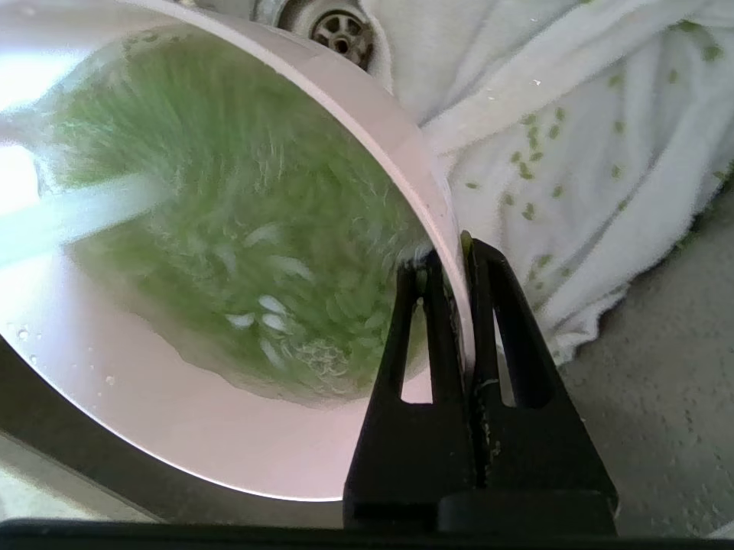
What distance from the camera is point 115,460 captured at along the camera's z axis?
0.35m

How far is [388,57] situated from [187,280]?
247 mm

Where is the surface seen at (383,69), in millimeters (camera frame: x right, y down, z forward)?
(12, -151, 363)

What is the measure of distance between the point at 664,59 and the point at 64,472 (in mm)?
469

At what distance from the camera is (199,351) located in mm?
195

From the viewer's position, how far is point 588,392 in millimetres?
342

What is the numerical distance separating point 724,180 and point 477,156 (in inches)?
6.47

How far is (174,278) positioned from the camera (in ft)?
0.62

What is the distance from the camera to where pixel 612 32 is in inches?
11.28

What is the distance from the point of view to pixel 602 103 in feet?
1.02

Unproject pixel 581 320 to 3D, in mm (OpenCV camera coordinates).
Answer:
(164, 35, 366)

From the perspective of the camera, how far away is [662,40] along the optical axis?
285mm

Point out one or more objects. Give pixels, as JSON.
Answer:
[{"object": "bowl", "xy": [146, 412]}, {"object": "sink", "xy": [721, 367]}]

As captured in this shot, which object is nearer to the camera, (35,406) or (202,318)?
(202,318)

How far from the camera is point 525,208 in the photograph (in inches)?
13.99

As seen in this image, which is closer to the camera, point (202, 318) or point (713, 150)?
point (202, 318)

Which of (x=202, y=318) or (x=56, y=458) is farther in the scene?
(x=56, y=458)

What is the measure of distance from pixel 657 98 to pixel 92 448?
17.41 inches
